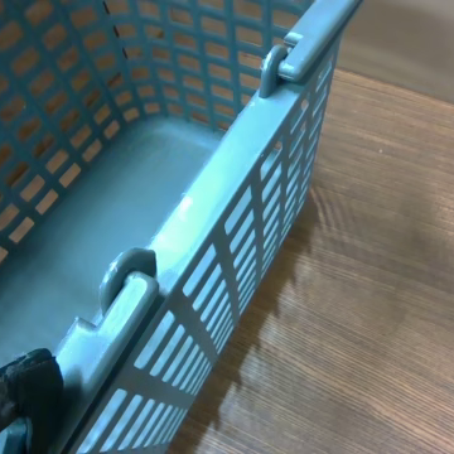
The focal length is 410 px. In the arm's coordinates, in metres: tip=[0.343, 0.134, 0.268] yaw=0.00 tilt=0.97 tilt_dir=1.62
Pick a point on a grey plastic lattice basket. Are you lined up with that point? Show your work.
Grey plastic lattice basket: at (28, 90)
Where the gripper would land if it went straight down: (294, 433)
Error right in the image ~ -0.220 m
Error up in the image ~ 0.250 m
Image right, in the arm's axes = (cos(yaw), sin(yaw)) = (cos(0.00), sin(0.00)) = (1.000, 0.000)
Image up, in the arm's axes = (-sin(yaw), cos(yaw)) = (0.000, 1.000)
Move = error right * image right + error up * image up = -0.220 * (1.000, 0.000) + 0.250 * (0.000, 1.000) = (-0.220, 0.250) m
Target = tip + move = (0.343, 0.134) + (-0.220, 0.250) = (0.123, 0.384) m
Distance to move = sqrt((-0.220)**2 + 0.250**2) = 0.333 m
Lined up (within 0.02 m)? 0.333 >= 0.02, so no
